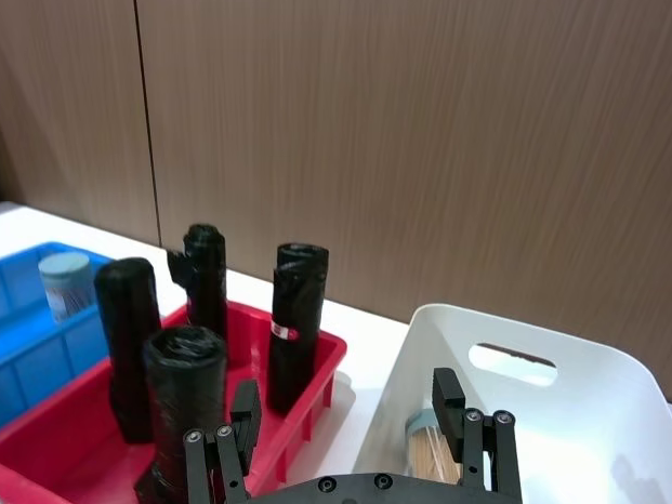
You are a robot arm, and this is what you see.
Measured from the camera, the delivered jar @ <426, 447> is 34.9 centimetres away.
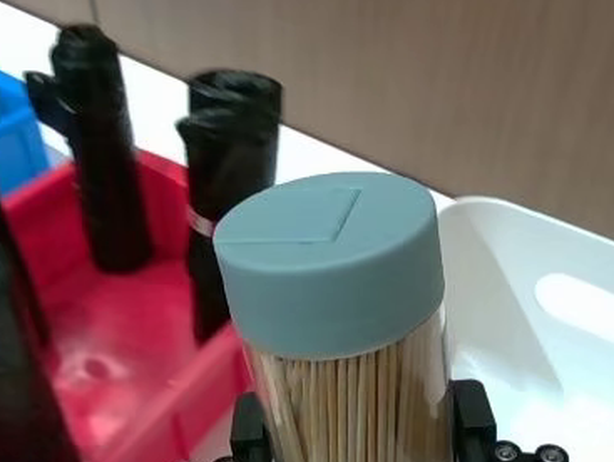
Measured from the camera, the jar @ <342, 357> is 12.3 centimetres away.
